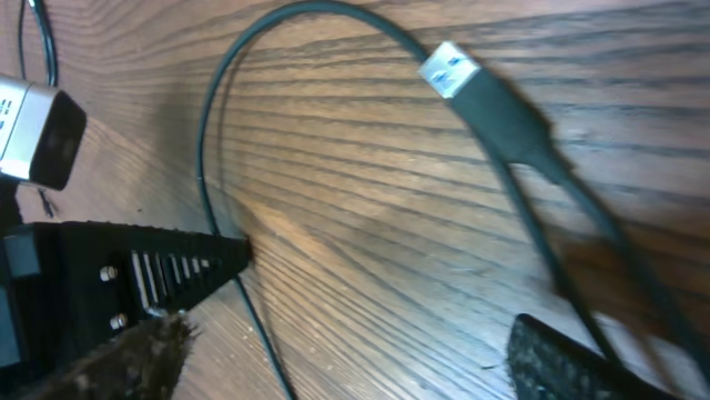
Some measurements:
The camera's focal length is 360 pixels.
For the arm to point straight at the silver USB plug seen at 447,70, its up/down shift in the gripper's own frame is 6 centimeters up.
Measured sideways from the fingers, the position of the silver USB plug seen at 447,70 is 3 centimeters to the right.
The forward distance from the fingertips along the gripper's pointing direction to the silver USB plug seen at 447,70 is 4 centimeters.
